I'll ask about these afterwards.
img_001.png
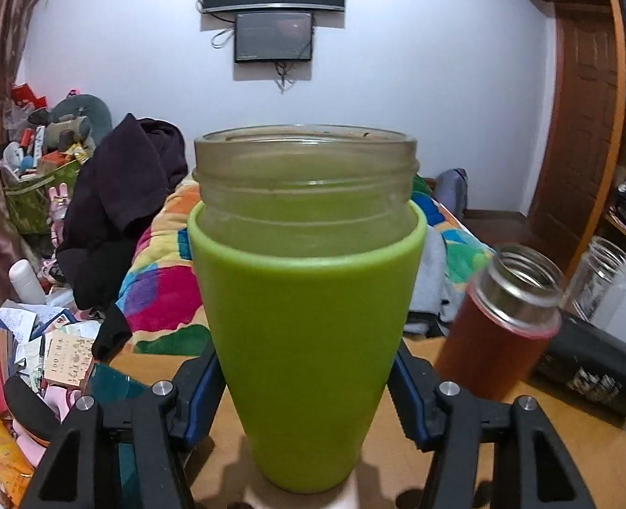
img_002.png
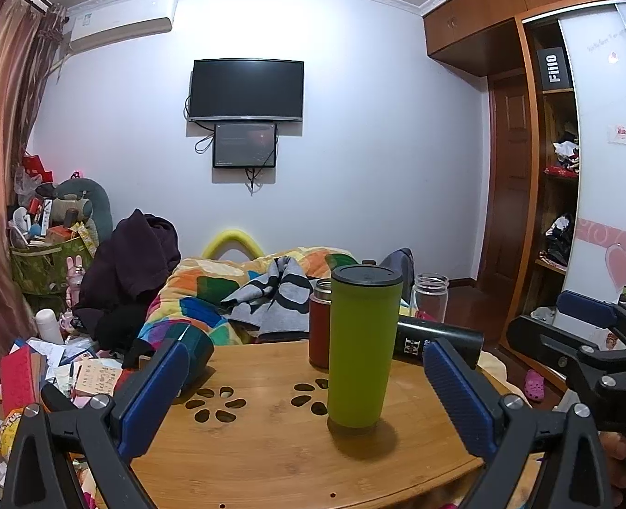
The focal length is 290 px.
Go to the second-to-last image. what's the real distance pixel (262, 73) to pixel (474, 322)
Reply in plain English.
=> The real-world distance between pixel (262, 73) and pixel (474, 322) is approximately 1.58 metres.
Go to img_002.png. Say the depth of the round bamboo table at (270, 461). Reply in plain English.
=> The depth at the round bamboo table at (270, 461) is 0.23 metres.
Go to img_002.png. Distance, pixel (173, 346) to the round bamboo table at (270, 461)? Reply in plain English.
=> The estimated distance from the round bamboo table at (270, 461) to pixel (173, 346) is 0.21 metres.
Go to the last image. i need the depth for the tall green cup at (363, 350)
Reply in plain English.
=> The camera's distance to the tall green cup at (363, 350) comes out to 0.24 metres.
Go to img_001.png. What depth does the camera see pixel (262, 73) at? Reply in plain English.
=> The camera is separated from pixel (262, 73) by 1.29 metres.
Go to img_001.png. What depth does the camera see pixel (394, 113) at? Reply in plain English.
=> Along the camera's viewing axis, pixel (394, 113) is 1.51 metres out.
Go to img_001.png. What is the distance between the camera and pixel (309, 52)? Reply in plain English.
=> From the lens, pixel (309, 52) is about 1.21 metres away.
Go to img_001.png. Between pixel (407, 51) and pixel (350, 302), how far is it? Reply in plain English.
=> Between pixel (350, 302) and pixel (407, 51), the distance is 1.81 metres.
